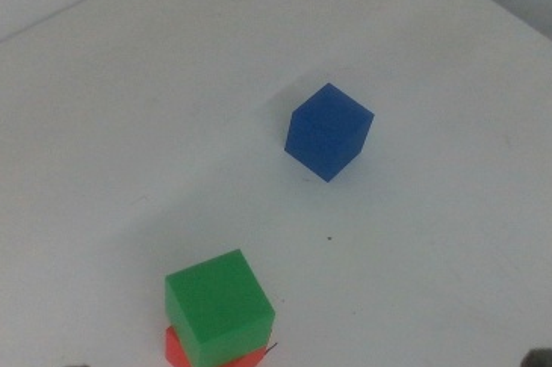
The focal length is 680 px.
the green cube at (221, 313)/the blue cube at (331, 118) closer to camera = The green cube
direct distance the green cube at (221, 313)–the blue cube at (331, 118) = 24.1 cm
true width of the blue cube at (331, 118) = 6.8 cm
